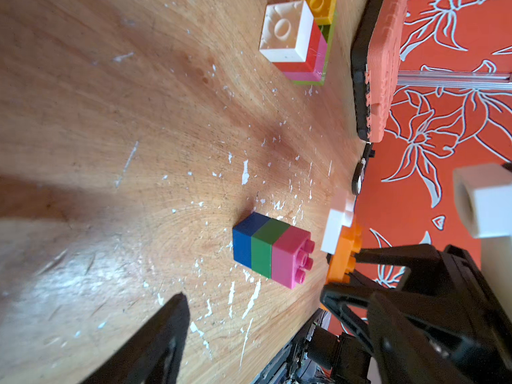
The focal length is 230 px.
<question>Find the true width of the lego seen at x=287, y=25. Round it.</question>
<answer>Around 4 cm</answer>
